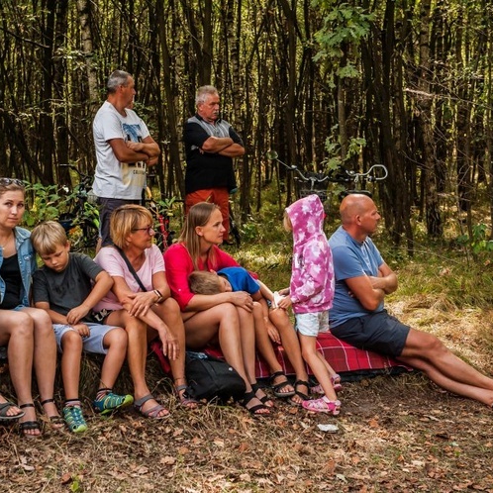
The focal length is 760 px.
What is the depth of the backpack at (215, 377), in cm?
452.7
